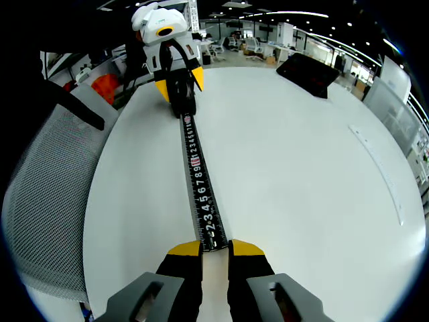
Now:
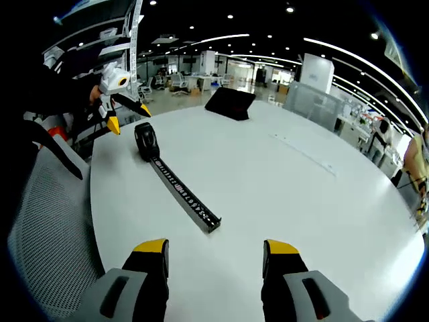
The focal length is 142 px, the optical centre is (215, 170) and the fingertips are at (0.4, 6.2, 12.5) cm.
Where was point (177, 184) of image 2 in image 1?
[196, 154]
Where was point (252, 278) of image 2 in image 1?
out of view
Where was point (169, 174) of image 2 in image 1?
[193, 136]
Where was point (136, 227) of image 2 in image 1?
[129, 205]
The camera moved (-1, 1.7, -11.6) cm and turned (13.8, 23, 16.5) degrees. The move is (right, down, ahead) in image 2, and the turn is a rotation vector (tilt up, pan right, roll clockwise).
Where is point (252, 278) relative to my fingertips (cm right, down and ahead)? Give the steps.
Match in image 1: out of view, so can't triangulate
Depth ~ 14.8 cm
Right of the camera ~ 5.0 cm
Down from the camera ~ 14.5 cm
From the fingertips = (right, down, depth) - fingertips = (5.0, 14.5, 14.8) - (0.4, 6.2, 12.5) = (4.6, 8.3, 2.3) cm
Between the fingers? no
